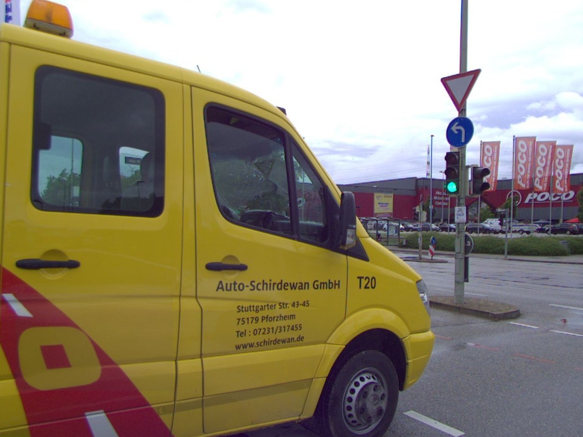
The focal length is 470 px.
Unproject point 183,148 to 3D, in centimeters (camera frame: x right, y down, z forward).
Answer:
(-58, -36, 247)

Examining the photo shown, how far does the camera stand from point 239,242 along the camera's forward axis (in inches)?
101

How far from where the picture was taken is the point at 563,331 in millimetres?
7655

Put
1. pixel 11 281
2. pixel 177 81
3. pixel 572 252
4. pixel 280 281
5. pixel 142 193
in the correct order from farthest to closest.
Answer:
1. pixel 572 252
2. pixel 280 281
3. pixel 177 81
4. pixel 142 193
5. pixel 11 281

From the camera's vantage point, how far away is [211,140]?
2555mm

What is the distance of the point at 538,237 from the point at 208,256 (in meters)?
40.9

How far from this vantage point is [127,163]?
226 cm

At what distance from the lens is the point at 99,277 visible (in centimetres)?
213

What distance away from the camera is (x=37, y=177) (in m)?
2.02

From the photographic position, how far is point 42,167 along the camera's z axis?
205cm

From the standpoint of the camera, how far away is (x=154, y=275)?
227cm

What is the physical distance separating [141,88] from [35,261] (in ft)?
3.10

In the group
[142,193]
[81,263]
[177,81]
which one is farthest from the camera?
[177,81]

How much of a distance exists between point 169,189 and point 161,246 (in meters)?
0.28

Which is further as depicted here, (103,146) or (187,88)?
(187,88)

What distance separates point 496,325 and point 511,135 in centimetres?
3510

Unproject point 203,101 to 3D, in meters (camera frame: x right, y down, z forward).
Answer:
(-0.48, -0.61, 2.53)

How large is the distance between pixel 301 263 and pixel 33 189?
1.49 metres

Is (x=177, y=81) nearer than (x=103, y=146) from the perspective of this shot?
No

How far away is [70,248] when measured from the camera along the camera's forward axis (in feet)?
6.74

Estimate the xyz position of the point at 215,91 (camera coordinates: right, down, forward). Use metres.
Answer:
(-0.42, -0.68, 2.59)

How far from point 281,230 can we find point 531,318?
756cm
